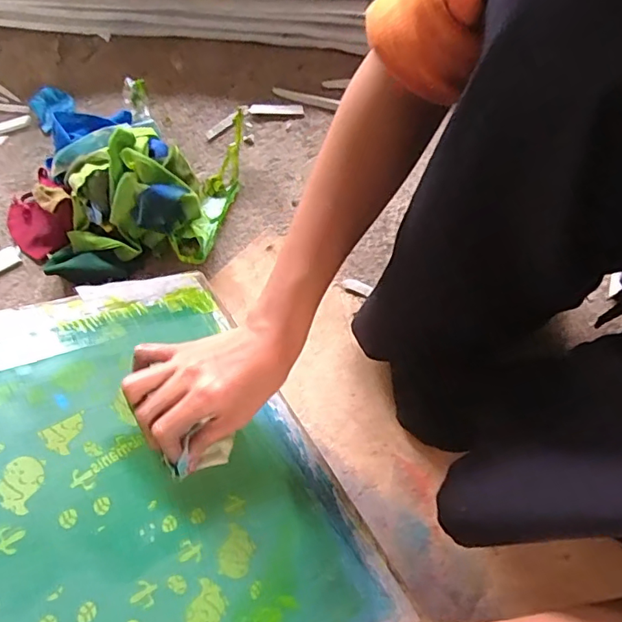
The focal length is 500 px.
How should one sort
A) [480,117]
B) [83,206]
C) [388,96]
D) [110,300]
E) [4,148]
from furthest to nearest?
[4,148] → [83,206] → [110,300] → [388,96] → [480,117]

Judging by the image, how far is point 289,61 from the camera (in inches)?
25.24

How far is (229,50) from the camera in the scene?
0.64 metres

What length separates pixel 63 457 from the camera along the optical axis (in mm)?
309

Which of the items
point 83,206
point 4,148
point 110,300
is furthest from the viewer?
point 4,148

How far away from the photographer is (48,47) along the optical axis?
63.7cm

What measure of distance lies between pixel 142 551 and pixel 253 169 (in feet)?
1.39

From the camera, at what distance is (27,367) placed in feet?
1.09

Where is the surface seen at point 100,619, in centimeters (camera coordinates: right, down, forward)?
(-12.0, 17.5, 26.6)

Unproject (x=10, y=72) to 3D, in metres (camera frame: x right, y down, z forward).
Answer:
(-0.378, -0.298, 0.616)

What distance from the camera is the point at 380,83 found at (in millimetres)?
323

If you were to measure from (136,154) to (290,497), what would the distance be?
1.141ft

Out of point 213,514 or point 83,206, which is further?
point 83,206

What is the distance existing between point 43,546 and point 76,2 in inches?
23.70

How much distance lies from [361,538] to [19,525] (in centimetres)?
25.1

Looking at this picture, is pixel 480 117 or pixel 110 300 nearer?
pixel 480 117

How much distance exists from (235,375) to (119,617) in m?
0.16

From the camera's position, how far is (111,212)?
0.50 meters

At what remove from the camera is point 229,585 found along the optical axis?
1.046 feet

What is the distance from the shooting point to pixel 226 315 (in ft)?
1.54

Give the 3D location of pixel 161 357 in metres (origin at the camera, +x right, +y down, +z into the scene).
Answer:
(-0.108, 0.034, 0.352)

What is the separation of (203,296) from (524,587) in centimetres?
37.7
